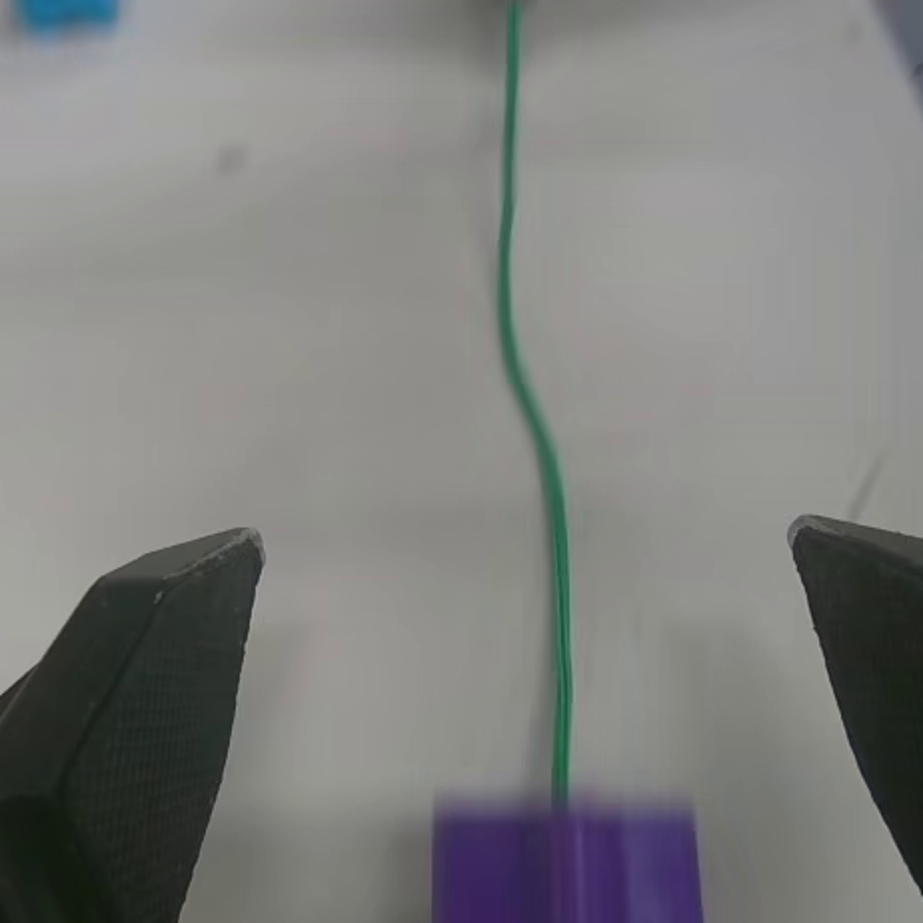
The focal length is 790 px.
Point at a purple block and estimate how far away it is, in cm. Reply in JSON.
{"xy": [530, 884], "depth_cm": 8.7}
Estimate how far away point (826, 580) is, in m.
0.09
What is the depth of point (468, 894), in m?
0.09
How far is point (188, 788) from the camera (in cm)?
7.6
